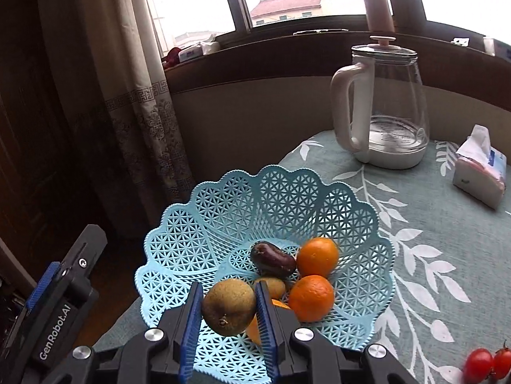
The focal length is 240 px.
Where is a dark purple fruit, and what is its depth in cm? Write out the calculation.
Position in the image: (271, 259)
Edge pixels: (250, 250), (292, 274)
Span in pixels = √((292 − 250)² + (274 − 250)²) = 48 px
Real span ≈ 4.3 cm
Distance = focal length × real span ÷ span in pixels = 240 × 4.3 ÷ 48 = 21.5 cm
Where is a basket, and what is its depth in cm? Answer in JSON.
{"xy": [192, 226], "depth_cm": 25.9}
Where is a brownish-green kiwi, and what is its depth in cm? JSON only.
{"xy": [228, 306], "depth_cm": 10.6}
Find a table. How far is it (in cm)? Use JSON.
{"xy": [429, 250], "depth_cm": 19.6}
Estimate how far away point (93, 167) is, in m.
1.281
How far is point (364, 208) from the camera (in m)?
0.200
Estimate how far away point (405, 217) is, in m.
0.237
